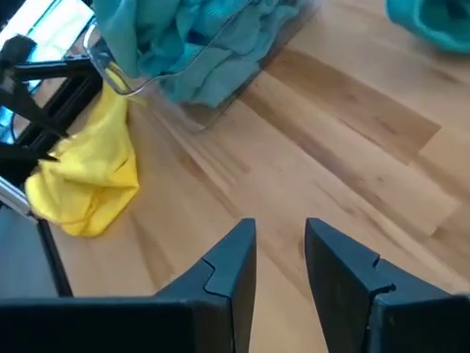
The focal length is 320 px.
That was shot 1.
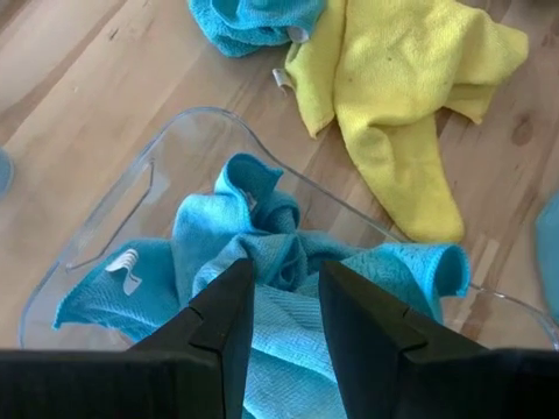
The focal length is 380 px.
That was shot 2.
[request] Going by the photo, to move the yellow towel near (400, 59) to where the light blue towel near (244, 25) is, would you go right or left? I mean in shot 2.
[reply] Left
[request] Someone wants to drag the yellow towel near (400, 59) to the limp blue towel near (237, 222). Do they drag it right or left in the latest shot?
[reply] Left
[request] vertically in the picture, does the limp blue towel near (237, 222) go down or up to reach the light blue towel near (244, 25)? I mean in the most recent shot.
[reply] Up
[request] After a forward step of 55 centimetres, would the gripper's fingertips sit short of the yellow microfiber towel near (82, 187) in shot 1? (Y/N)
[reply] N
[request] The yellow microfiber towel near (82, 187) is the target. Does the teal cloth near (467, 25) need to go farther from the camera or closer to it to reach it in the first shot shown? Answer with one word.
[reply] Farther
